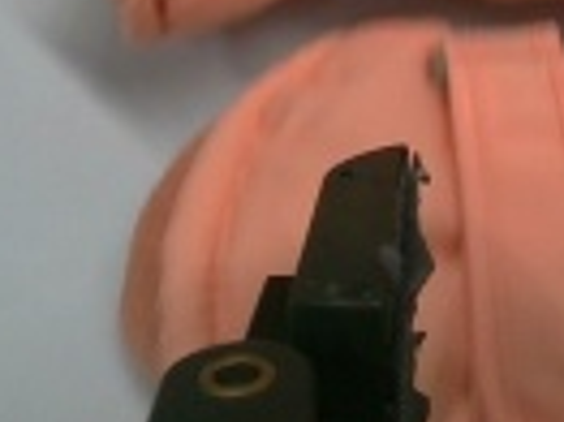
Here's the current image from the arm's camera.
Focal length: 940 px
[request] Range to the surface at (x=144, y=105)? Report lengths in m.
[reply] around 0.224 metres
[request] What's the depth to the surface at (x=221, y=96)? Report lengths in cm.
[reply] around 22.0 centimetres
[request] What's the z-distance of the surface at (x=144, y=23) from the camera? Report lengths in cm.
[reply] around 19.0 centimetres
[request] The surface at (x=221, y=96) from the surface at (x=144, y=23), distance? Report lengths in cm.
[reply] around 3.5 centimetres
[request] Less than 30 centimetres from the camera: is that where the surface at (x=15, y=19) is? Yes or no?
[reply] yes
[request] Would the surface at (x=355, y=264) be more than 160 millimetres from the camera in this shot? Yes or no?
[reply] no
